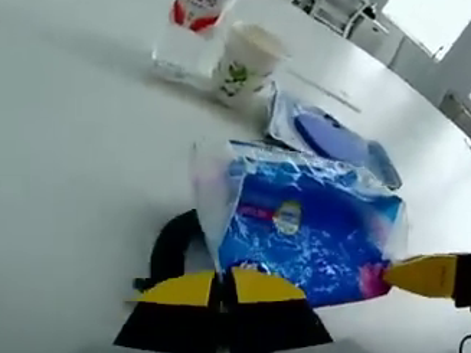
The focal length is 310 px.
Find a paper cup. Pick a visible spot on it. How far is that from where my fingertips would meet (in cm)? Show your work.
Where the fingertips would meet: at (217, 254), depth ≈ 12.4 cm
Paper cup: at (254, 52), depth ≈ 28.6 cm
Ahead = object depth − fingertip depth = 28.6 − 12.4 = 16.2 cm
Right of the fingertips ≈ 3.2 cm
Down from the fingertips ≈ -13.1 cm
Total distance = √(ahead² + right² + down²) = √(16.2² + 3.2² + (-13.1)²) = 21.1 cm
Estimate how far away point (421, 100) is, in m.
1.052
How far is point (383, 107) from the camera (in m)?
0.650
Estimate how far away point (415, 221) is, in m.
0.366
